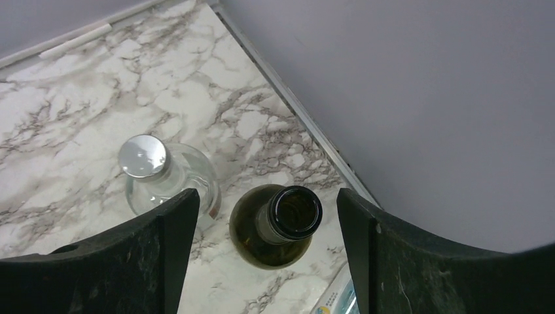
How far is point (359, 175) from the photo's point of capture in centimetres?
48.6

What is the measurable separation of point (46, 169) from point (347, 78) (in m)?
0.447

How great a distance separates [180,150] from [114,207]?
0.177 meters

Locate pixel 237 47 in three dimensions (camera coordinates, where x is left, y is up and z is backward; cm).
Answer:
(7.4, 20.1, -51.1)

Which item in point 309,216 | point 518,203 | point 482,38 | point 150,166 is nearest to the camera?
point 309,216

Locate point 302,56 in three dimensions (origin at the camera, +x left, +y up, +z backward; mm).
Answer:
(-36, 161, -447)

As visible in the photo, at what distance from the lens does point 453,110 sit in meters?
0.283

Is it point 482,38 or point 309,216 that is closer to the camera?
point 309,216

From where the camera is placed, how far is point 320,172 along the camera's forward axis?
18.22 inches

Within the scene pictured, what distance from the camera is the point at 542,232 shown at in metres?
0.274

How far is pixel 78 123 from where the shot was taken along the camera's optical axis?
1.411 feet

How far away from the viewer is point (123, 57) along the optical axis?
0.474 metres

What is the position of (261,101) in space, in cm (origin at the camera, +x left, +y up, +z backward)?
(3.0, 9.7, -48.6)

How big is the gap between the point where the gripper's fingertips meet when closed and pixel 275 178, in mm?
300

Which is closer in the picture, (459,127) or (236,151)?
(459,127)

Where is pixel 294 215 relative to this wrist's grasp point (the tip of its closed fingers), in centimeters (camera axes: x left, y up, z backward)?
(-1.3, -1.1, 0.0)

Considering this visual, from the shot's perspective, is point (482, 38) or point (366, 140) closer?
point (482, 38)

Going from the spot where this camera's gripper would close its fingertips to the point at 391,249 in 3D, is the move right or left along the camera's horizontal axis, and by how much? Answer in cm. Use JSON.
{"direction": "right", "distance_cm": 3.7}

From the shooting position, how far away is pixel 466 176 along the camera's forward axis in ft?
1.024

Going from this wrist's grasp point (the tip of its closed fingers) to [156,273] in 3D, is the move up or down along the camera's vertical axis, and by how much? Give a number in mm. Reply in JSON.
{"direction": "down", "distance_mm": 21}

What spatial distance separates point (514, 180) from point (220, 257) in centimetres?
35.7

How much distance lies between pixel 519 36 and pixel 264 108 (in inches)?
13.44

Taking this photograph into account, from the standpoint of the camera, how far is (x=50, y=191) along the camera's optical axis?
0.396 meters

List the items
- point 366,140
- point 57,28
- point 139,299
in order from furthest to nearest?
1. point 57,28
2. point 366,140
3. point 139,299

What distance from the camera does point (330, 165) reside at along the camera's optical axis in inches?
18.49

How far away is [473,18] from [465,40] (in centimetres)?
1.8

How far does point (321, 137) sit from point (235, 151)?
150 millimetres
